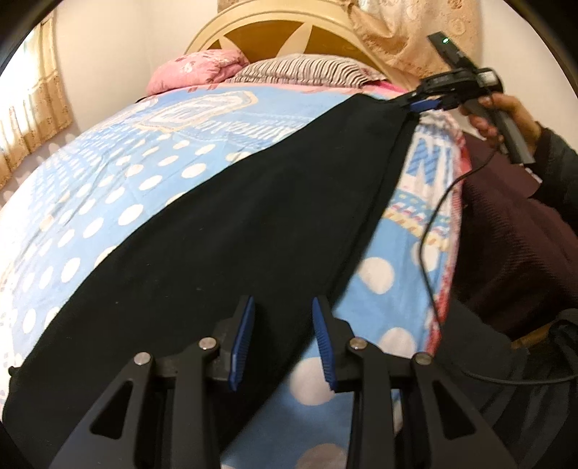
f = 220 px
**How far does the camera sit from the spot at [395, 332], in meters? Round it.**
Approximately 0.13 m

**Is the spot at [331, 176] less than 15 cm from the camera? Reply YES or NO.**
NO

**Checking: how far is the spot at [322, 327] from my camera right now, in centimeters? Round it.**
Approximately 10 cm

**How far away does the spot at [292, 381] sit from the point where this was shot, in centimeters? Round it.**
Approximately 11 cm

